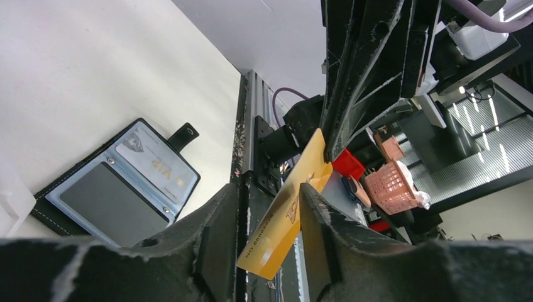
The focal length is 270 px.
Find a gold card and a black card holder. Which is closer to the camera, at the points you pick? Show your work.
Gold card: at (263, 254), depth ~ 14.3 cm
Black card holder: at (47, 213), depth ~ 19.5 cm
Compare the depths: 14.3 < 19.5
Answer: gold card
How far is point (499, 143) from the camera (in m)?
3.153
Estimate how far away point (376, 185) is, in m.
1.117
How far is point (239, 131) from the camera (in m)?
0.515
